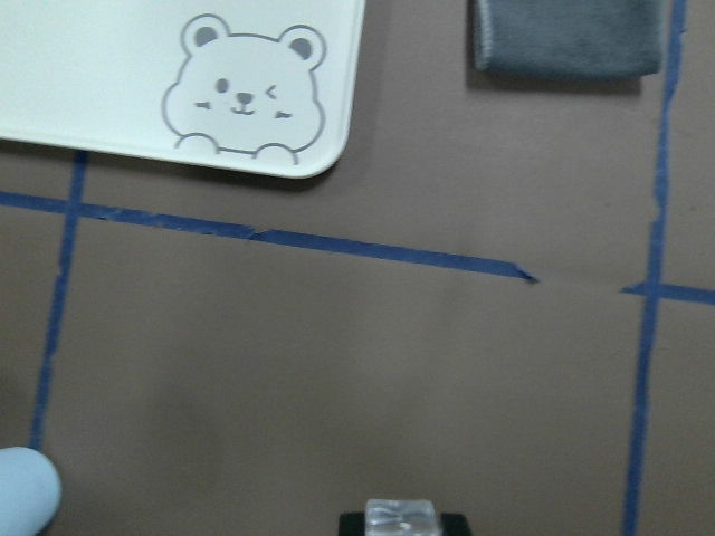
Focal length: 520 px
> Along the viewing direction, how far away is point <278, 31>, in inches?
About 14in from the camera.
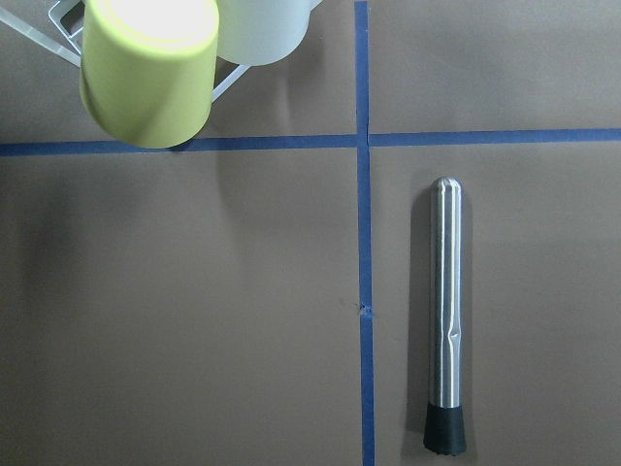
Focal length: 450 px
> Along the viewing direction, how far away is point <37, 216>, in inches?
About 14in from the camera.
